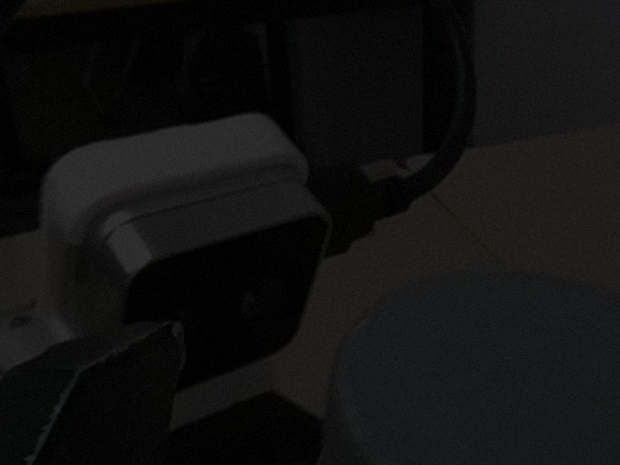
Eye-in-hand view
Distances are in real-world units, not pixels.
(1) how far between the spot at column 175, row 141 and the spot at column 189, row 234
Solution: 0.021 metres
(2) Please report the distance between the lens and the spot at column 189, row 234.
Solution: 0.164 metres
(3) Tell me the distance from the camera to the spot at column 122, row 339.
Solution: 0.092 metres
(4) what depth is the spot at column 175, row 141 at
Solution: 0.176 metres
